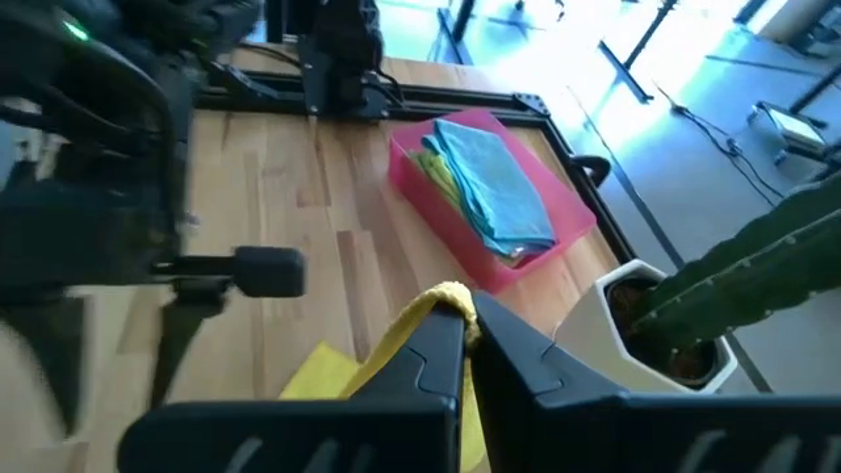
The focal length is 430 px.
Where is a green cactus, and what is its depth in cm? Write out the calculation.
Location: (775, 264)
Endpoints: (728, 241), (763, 319)
Size in the image = √((763 − 728)² + (319 − 241)²) = 85 px
Real size ≈ 6.2 cm
Depth = focal length × real size / size in the image = 430 × 6.2 / 85 = 31.4 cm
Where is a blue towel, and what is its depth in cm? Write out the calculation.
Location: (503, 210)
Endpoints: (446, 121), (533, 253)
Size in the image = √((533 − 446)² + (253 − 121)²) = 158 px
Real size ≈ 20.7 cm
Depth = focal length × real size / size in the image = 430 × 20.7 / 158 = 56.3 cm
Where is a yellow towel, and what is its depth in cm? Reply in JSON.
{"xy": [329, 379], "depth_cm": 41.6}
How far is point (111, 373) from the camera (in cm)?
36.6
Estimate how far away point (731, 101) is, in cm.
342.8
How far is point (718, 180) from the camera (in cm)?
269.1
